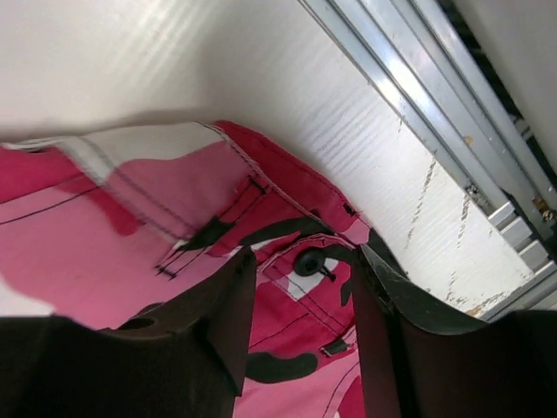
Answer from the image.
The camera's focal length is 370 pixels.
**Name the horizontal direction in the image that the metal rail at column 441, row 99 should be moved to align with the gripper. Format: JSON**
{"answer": "left"}

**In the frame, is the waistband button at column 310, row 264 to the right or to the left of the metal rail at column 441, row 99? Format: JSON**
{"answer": "left"}

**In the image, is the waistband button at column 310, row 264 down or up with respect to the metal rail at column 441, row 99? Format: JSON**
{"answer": "down"}

